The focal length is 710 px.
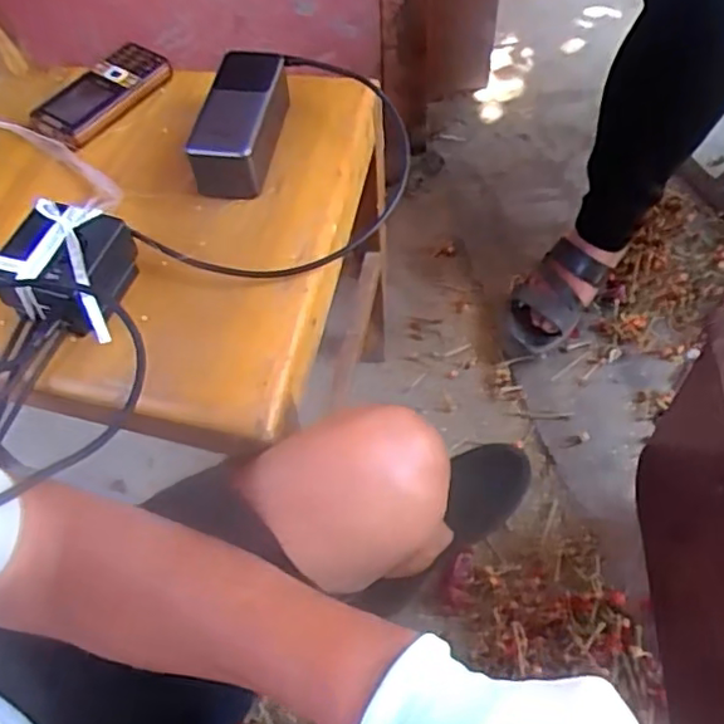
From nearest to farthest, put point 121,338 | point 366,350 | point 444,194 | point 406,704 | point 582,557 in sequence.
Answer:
point 406,704 → point 121,338 → point 582,557 → point 366,350 → point 444,194

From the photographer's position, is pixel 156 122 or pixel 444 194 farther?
pixel 444 194

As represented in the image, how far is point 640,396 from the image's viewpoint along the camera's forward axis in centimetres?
88.3

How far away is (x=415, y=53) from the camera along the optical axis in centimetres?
94.8

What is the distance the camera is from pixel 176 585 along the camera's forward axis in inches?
13.48

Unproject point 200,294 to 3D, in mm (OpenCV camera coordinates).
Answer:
(-120, -50, 529)

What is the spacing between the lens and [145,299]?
533mm

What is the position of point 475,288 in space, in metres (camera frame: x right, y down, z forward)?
(0.160, -0.103, 1.004)

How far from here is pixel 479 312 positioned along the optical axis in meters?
0.987

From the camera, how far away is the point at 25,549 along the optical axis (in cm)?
35.6

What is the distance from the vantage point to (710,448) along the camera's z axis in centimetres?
81.8

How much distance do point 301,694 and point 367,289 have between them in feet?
1.743

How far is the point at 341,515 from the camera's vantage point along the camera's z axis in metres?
0.383

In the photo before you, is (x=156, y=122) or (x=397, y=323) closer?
(x=156, y=122)

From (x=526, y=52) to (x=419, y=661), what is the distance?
1139 mm

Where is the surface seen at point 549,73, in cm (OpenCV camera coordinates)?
(31.2, -47.9, 118.6)

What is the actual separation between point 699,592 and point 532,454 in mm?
236

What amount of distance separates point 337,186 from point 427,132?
0.617 m

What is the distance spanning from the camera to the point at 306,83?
2.107 feet

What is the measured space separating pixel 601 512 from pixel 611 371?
0.600 feet

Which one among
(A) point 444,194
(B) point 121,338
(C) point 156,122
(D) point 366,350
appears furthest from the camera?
(A) point 444,194

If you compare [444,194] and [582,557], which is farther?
[444,194]

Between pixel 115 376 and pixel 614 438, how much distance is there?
0.606 m
